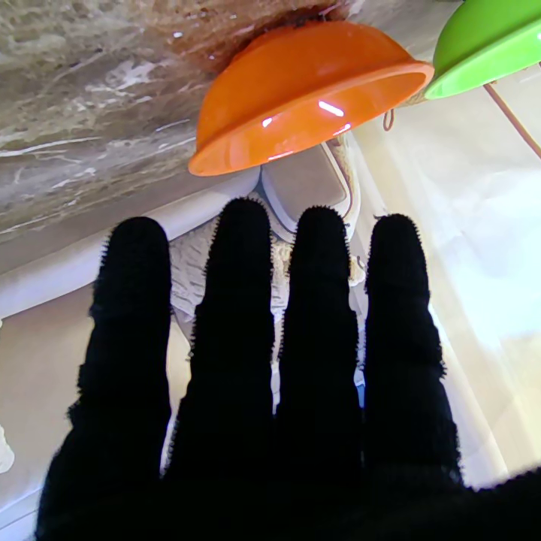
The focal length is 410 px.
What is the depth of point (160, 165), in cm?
41.2
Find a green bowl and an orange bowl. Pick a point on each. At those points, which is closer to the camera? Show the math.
Green bowl: pixel (503, 34), depth ≈ 21.3 cm
Orange bowl: pixel (318, 76), depth ≈ 17.8 cm
Compare the depths: 17.8 < 21.3
Answer: orange bowl
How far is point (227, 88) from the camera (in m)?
0.20
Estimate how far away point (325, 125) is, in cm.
28.1
